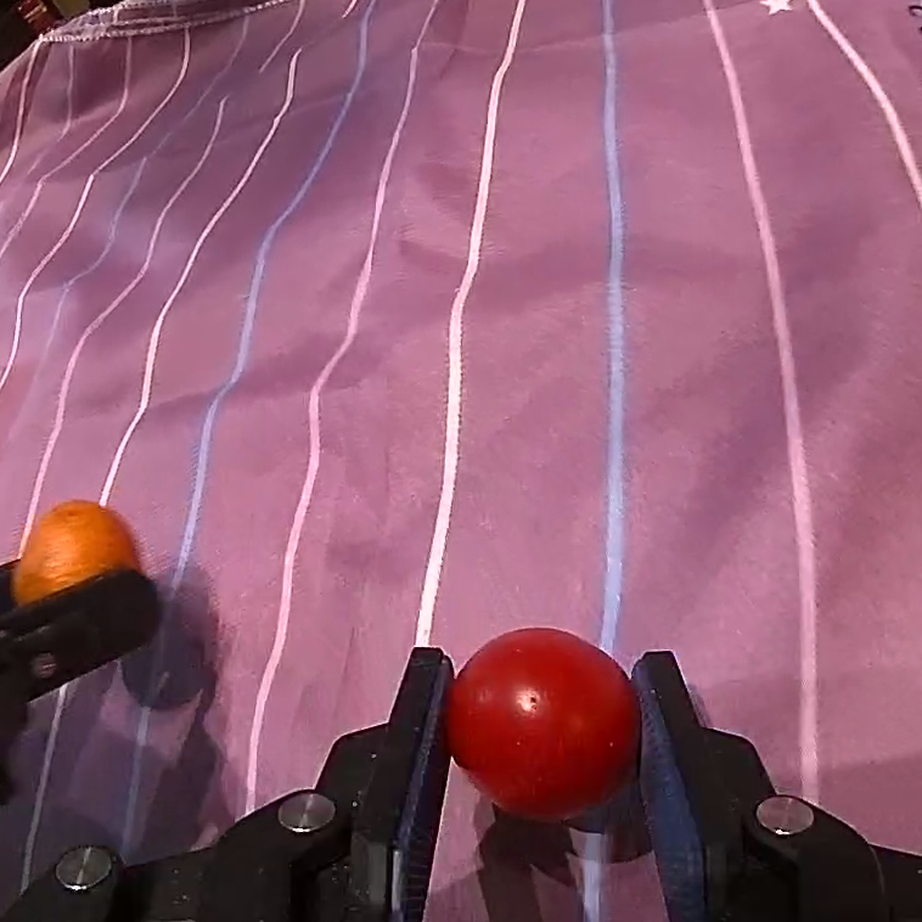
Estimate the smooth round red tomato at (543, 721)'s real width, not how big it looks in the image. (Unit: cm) 3.0
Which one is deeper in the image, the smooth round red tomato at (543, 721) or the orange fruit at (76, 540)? orange fruit
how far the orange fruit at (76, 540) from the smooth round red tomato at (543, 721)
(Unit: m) 0.122
